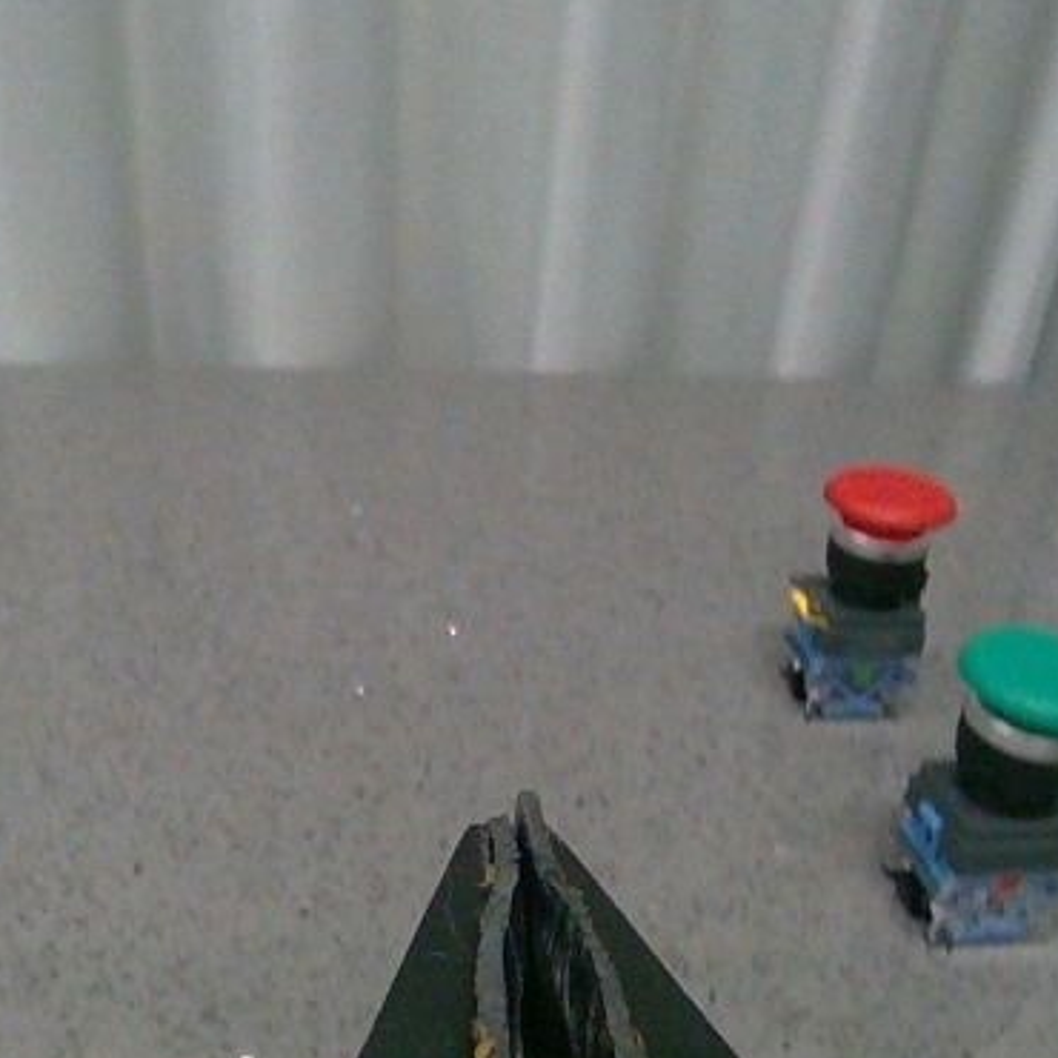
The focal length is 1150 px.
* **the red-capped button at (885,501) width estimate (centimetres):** 3.6
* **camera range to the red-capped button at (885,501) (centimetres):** 33.4
